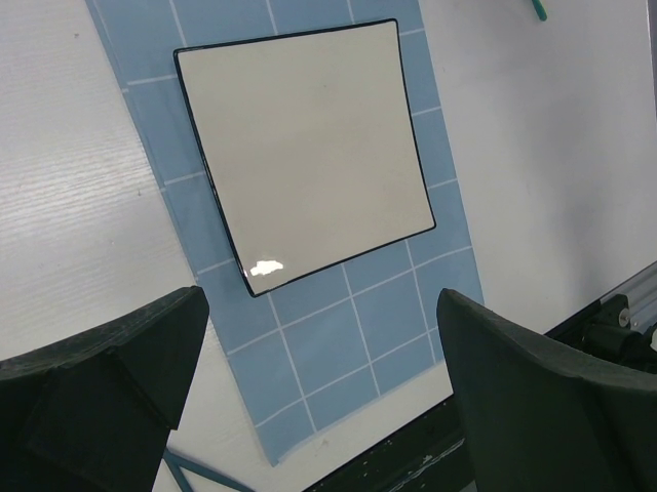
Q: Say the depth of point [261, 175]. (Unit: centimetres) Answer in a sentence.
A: The depth of point [261, 175] is 36.1 cm.
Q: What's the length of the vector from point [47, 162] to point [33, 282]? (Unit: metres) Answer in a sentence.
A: As the crow flies, point [47, 162] to point [33, 282] is 0.093 m.
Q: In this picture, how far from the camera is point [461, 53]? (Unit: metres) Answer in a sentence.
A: The range from the camera to point [461, 53] is 0.451 m.
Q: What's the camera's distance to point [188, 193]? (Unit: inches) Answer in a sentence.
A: Seen from the camera, point [188, 193] lies at a depth of 13.7 in.
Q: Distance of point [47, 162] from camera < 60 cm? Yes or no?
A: yes
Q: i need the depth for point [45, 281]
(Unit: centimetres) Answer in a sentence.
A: From the viewpoint of this photo, point [45, 281] is 31.1 cm away.
